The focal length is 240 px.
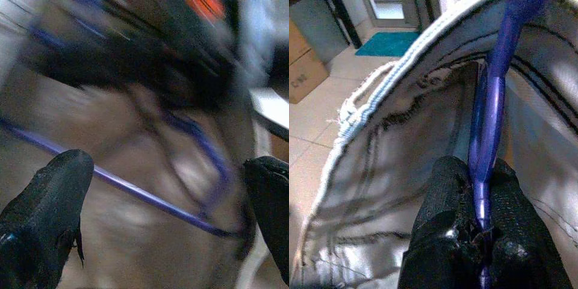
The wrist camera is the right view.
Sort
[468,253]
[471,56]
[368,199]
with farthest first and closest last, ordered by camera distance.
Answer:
[368,199], [471,56], [468,253]

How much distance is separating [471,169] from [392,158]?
4.2 cm

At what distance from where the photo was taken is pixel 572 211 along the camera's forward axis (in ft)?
0.363

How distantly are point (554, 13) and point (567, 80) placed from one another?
22mm

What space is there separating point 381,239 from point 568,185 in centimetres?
9.6

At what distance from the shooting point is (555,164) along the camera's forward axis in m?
0.109

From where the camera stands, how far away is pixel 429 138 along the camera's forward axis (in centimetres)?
11.3

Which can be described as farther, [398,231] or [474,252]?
[398,231]

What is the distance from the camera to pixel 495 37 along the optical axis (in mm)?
69

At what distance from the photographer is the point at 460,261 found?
0.181 ft

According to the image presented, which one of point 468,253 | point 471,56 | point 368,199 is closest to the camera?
point 468,253

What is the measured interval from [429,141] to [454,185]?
4.7 cm

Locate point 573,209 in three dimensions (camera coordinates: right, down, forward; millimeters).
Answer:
(66, 31, 110)

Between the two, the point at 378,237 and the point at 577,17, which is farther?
the point at 378,237

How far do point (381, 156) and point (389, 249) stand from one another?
5.9cm

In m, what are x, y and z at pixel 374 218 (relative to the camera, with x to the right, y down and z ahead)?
(-0.028, 0.036, 0.120)

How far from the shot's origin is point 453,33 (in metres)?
0.065

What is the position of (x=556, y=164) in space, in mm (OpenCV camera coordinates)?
(58, 9, 109)

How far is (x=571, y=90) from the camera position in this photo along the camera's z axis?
0.241ft

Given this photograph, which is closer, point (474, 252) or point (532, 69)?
point (474, 252)

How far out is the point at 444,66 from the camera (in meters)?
0.081

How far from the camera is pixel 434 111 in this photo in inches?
4.12

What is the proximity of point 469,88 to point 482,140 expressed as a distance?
47mm
